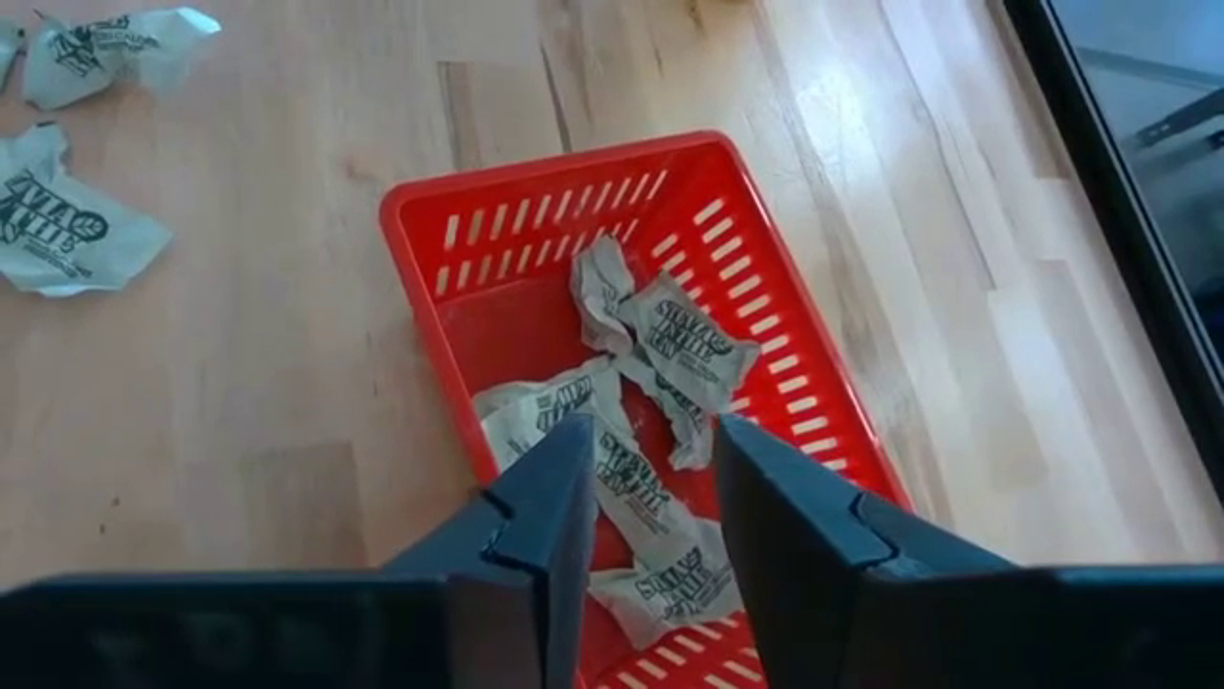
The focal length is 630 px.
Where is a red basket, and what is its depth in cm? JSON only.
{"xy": [486, 228], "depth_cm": 17.4}
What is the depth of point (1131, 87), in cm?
238.1
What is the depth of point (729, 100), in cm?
28.6
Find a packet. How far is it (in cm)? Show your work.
Position in the image: (702, 362)
Edges: (630, 300), (740, 385)
Apparent size = √((740 - 630)² + (385 - 300)²) = 139 px
Real size ≈ 4.7 cm
Distance from the camera = focal length · real size / apparent size = 630 · 4.7 / 139 = 21.3 cm
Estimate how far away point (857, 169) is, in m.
0.309
